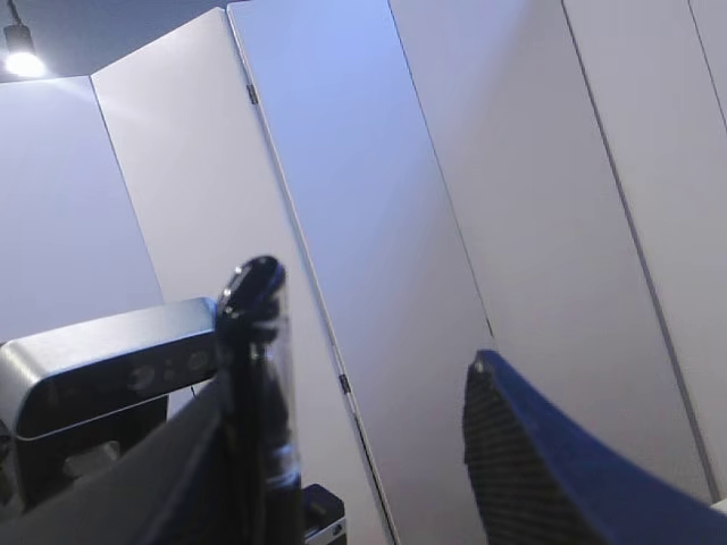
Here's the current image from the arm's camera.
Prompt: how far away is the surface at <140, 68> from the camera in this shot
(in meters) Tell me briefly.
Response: Roughly 1.55 meters.

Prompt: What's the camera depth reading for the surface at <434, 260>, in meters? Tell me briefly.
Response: Somewhere near 1.53 meters.

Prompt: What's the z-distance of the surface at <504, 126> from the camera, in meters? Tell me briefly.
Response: Approximately 1.51 meters.

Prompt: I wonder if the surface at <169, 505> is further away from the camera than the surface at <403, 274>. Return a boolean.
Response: False

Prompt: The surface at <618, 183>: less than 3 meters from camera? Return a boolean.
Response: True

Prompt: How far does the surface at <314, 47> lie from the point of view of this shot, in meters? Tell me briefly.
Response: Roughly 1.48 meters from the viewpoint.

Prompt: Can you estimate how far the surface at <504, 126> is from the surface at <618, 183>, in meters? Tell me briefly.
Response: roughly 0.33 meters

